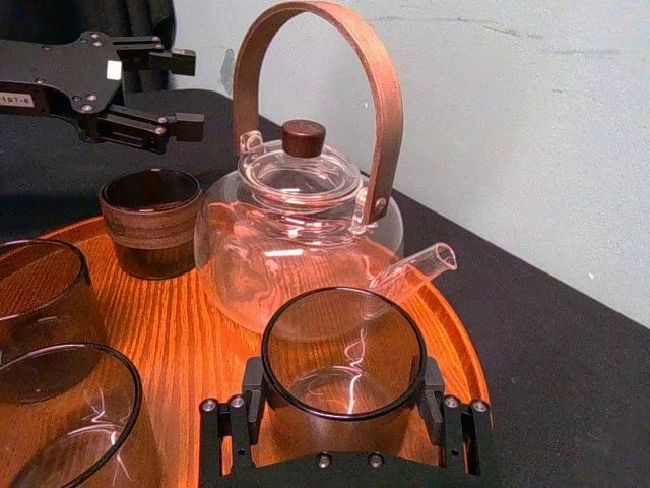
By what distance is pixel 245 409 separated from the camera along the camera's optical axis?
0.496ft

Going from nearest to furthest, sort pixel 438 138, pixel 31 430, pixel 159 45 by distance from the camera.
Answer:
pixel 31 430 < pixel 159 45 < pixel 438 138

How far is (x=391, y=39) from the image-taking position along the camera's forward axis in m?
0.428

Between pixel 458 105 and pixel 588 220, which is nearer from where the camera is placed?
pixel 588 220

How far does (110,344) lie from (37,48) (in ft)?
0.674

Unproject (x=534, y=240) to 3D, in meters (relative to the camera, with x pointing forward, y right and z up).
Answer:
(0.370, 0.193, 0.009)

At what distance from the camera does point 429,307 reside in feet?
0.978

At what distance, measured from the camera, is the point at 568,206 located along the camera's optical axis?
339 millimetres

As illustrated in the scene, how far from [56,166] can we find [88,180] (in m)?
0.057

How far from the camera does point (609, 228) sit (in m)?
0.319

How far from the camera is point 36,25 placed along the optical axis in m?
0.776

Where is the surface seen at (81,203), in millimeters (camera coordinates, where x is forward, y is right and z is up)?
(389, -241, 46)

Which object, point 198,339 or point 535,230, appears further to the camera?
point 535,230

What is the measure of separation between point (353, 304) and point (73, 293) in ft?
0.473

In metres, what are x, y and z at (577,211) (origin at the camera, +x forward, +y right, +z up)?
(0.334, 0.211, 0.032)

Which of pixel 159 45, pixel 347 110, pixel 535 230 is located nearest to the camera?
pixel 159 45

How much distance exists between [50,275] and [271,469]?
19.6 cm

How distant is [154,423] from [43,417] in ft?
0.162

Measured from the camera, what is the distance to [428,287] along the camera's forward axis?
302mm

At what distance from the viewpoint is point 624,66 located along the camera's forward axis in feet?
0.924

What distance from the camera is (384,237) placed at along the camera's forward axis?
9.61 inches

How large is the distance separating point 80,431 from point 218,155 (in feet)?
1.263

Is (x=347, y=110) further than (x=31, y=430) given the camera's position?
Yes
